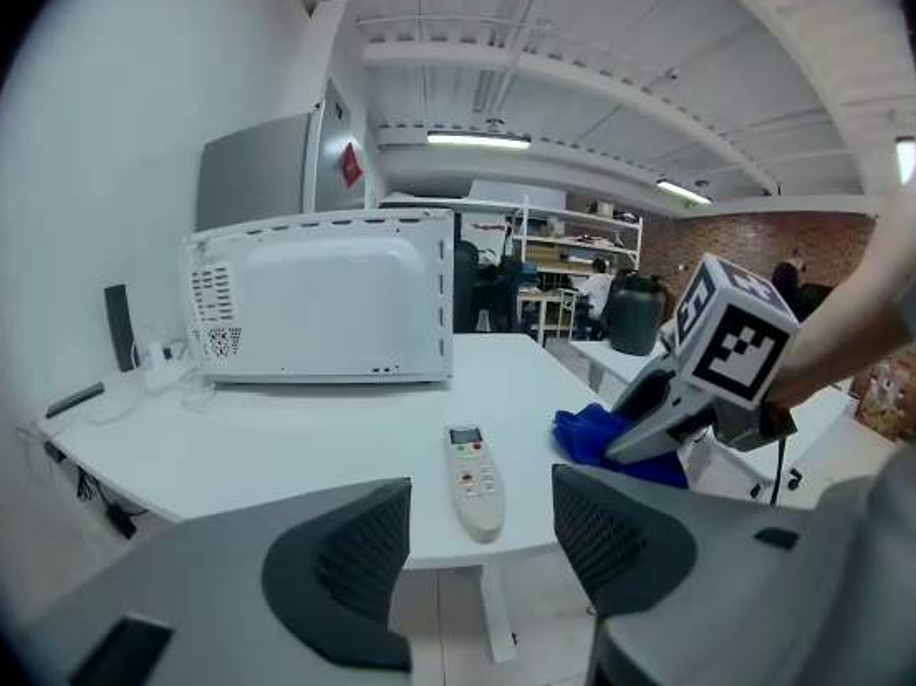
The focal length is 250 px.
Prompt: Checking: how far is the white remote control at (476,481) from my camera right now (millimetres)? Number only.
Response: 202

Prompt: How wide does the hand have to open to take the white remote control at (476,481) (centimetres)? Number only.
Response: 4.3

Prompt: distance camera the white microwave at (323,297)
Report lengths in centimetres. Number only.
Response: 28.7

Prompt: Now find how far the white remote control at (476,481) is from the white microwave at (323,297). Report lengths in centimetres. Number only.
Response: 28.4

